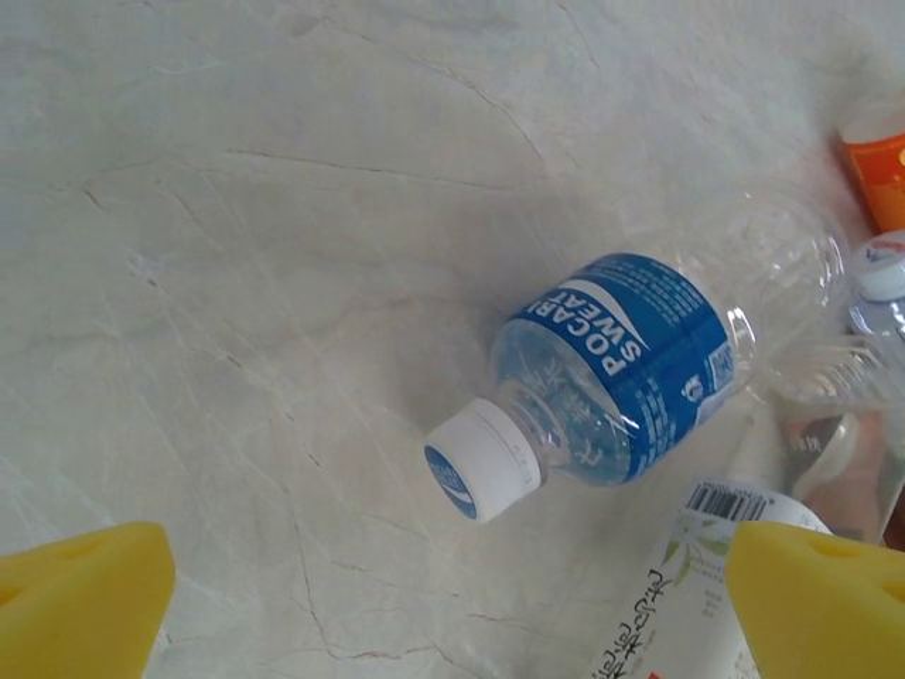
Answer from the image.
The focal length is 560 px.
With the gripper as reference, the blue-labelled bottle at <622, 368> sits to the right.
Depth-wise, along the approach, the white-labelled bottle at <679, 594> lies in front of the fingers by 0.048 metres.
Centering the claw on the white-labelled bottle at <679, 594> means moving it 0.071 metres to the right and 0.070 metres down.
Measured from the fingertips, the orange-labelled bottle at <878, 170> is 0.302 metres away.
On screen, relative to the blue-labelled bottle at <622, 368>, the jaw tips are lower.
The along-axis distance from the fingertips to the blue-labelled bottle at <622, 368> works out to 0.061 metres.
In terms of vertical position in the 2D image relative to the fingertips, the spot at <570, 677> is further down.
